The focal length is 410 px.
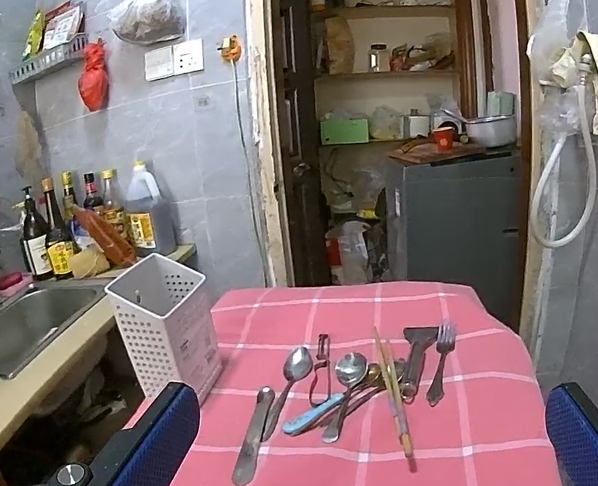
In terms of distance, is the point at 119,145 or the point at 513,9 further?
the point at 513,9

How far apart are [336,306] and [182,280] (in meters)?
0.251

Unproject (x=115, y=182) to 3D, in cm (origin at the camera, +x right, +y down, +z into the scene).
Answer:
(-54.1, -17.9, 111.2)

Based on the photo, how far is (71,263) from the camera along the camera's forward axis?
3.132 feet

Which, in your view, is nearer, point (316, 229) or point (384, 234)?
point (316, 229)

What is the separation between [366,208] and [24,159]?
68.48 inches

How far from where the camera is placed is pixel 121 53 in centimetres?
99.3

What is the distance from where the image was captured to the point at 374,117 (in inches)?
86.14

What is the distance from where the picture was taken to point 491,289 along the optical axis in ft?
4.579

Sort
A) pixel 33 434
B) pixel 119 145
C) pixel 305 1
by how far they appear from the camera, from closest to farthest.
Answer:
pixel 33 434, pixel 119 145, pixel 305 1

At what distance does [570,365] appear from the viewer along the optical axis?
38.39 inches

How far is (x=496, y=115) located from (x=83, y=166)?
4.935 ft

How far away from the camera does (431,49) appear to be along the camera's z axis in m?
2.019

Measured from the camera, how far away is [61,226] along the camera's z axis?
97.4cm

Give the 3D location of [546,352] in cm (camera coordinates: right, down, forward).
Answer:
(73.0, 32.5, 103.0)

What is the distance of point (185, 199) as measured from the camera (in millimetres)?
1092

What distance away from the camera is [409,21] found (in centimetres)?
203.5

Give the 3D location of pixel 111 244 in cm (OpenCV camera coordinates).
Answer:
(-47.4, -0.4, 96.0)

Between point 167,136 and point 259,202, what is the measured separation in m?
0.314

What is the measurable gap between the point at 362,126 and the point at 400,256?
2.769 feet

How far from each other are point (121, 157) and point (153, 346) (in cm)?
82.0

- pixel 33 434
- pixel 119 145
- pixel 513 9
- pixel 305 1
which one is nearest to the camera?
pixel 33 434

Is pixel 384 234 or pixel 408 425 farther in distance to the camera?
pixel 384 234
